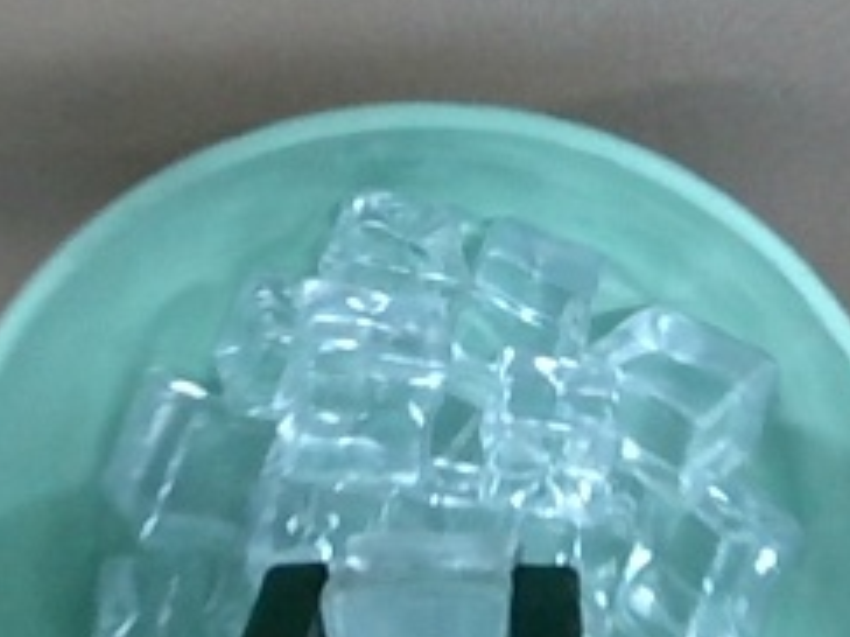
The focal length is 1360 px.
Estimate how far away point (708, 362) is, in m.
0.207
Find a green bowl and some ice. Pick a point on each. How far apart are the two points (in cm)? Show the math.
Green bowl: pixel (131, 299), depth ≈ 19.9 cm
Ice: pixel (690, 386), depth ≈ 20.8 cm
Difference across the image ≈ 8.5 cm
Depth difference = 20.8 - 19.9 = 0.9 cm
Straight-line distance = √(difference across the image² + depth difference²) = √(8.5² + 0.9²) = 8.5 cm
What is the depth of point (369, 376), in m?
0.208
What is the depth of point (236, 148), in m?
0.172
